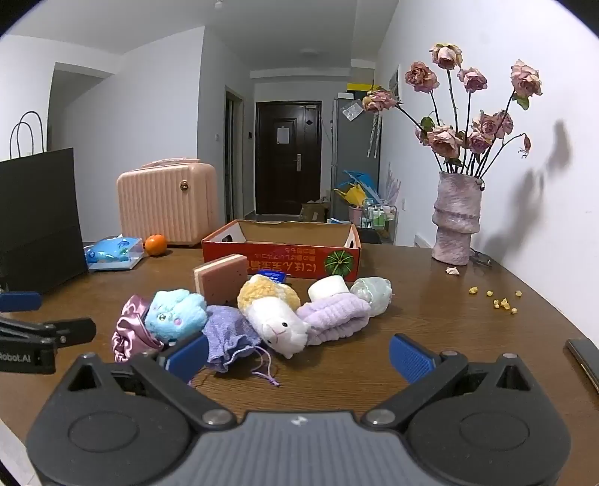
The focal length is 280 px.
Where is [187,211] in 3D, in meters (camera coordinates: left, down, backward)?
(0.306, -0.160, -0.703)

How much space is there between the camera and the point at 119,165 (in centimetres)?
273.4

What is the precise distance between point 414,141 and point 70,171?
6.148 ft

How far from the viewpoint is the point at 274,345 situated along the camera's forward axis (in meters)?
0.306

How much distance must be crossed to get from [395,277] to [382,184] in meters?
2.428

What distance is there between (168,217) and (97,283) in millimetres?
284

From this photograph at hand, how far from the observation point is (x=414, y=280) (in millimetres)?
565

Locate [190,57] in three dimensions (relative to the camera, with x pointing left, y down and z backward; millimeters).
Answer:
(1211, -2349, -2233)

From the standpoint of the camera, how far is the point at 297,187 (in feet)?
15.985

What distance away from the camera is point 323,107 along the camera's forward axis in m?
4.260

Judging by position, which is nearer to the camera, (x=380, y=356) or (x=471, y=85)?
(x=380, y=356)

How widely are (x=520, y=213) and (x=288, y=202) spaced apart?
4.609m

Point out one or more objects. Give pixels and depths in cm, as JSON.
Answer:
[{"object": "pink satin scrunchie", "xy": [129, 333], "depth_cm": 28.7}, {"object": "pink sponge", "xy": [223, 279], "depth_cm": 44.3}, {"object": "folded lilac towel", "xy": [335, 316], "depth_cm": 35.4}, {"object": "light blue plush", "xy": [176, 314], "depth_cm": 33.3}, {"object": "open orange cardboard box", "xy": [281, 247], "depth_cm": 54.0}, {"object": "white sponge", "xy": [328, 288], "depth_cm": 40.6}]

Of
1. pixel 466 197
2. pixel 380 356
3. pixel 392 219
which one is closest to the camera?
pixel 380 356

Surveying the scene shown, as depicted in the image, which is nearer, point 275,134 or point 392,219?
point 392,219

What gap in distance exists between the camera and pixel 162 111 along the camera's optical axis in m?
2.486

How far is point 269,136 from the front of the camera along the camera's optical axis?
456.2cm

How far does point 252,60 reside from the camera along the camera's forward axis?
11.244 ft
